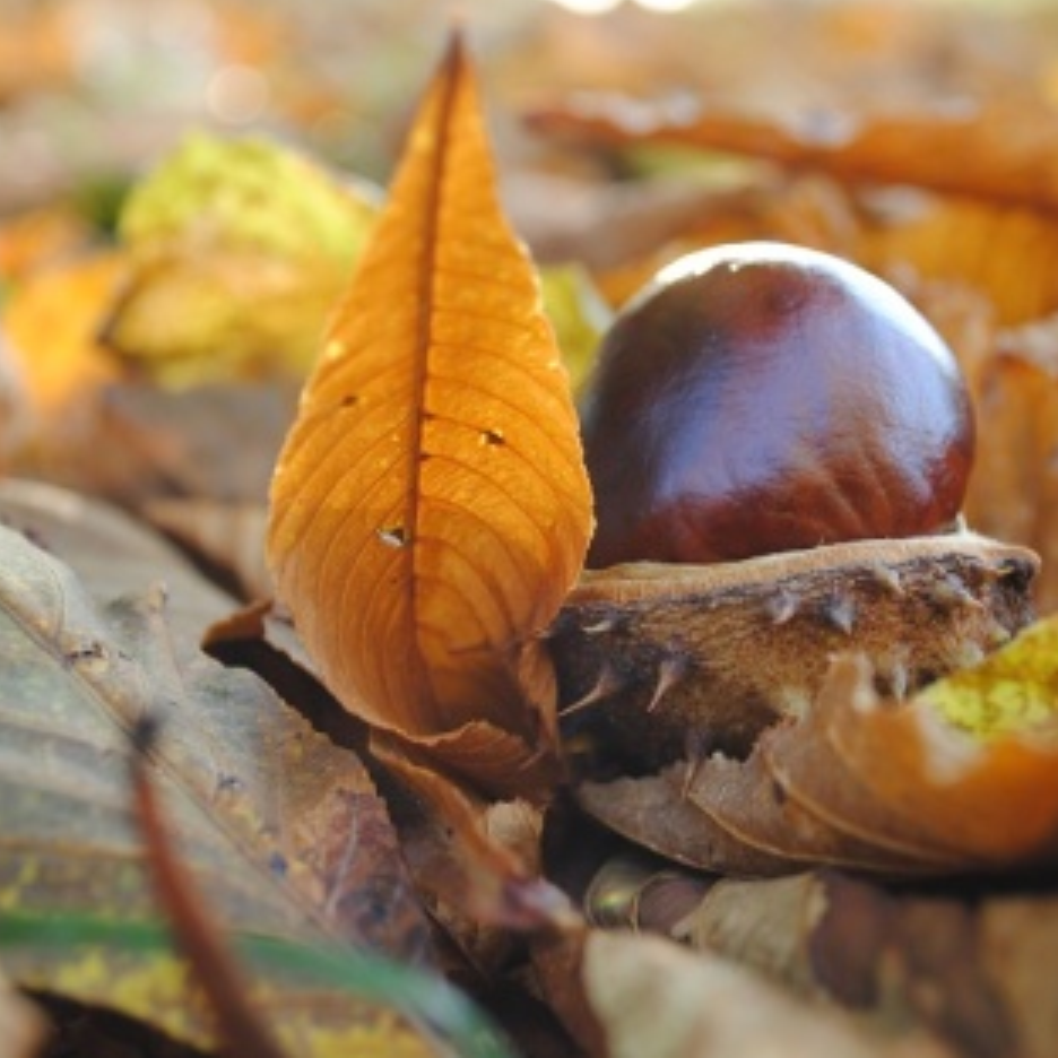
The estimated depth of the chestnut located at (771,412) from the camera is 21 cm.
In this image, the depth of the curled dry leaf located at (439,473) is roughly 20 cm.
A string stretched from the chestnut located at (771,412) to the spiky chestnut husk located at (771,635) would measure 2 cm.
The spiky chestnut husk lies at roughly 21 cm from the camera.
Measured point to point, the surface at (805,398) and the curled dry leaf located at (439,473) are 3 cm apart.
Of the surface at (479,228) and the surface at (218,547), the one farther from the camera is the surface at (218,547).
The depth of the surface at (476,205) is 18 cm.
